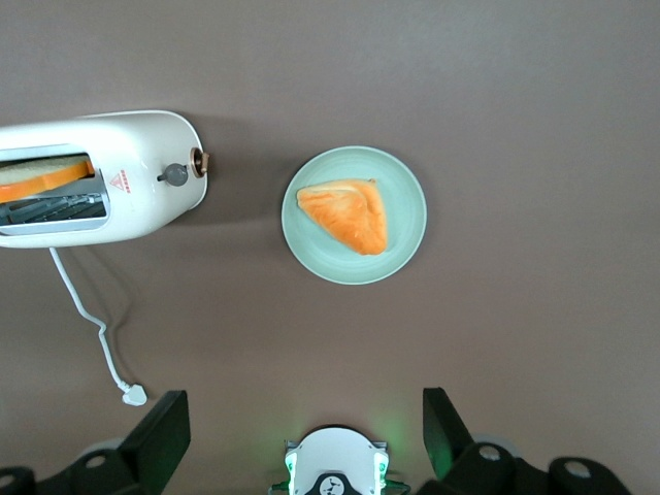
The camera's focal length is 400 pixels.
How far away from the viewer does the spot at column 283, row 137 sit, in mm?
536

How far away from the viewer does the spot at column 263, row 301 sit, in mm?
626

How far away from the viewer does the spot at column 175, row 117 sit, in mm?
508

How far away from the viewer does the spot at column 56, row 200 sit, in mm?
480

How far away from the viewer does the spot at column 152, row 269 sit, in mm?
613

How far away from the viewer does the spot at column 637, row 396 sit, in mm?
664

